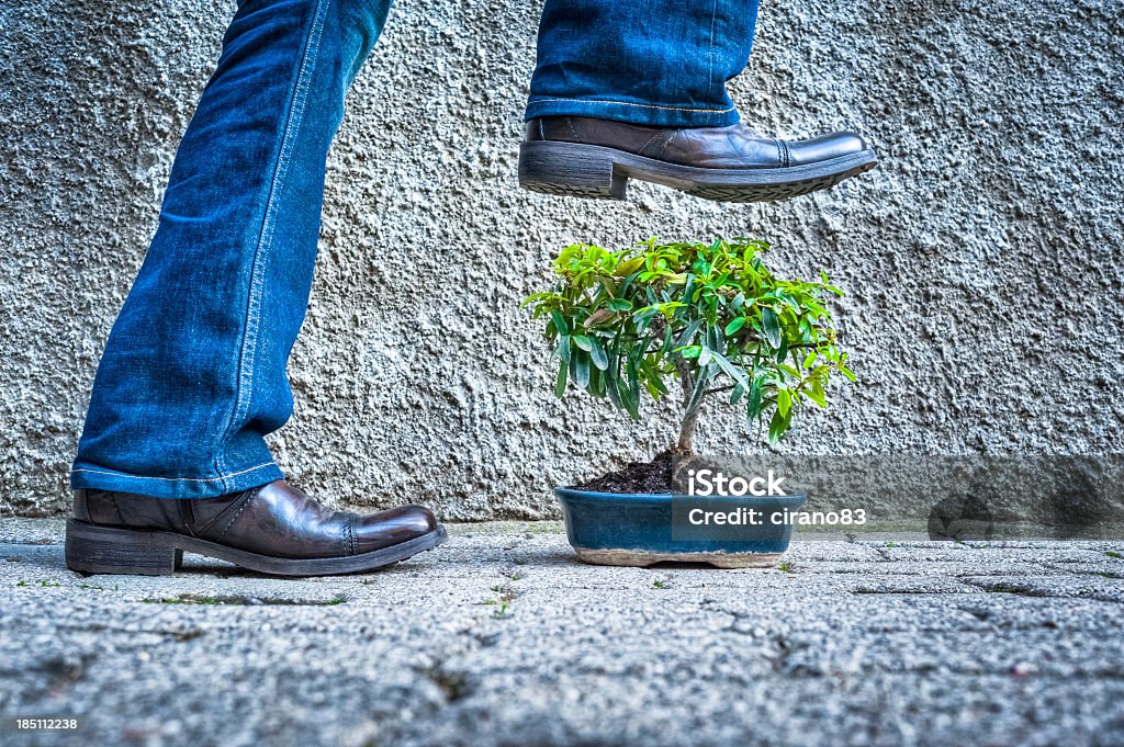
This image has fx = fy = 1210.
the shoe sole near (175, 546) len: 0.289 metres.
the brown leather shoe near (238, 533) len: 0.292 metres.
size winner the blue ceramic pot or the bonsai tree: The bonsai tree.
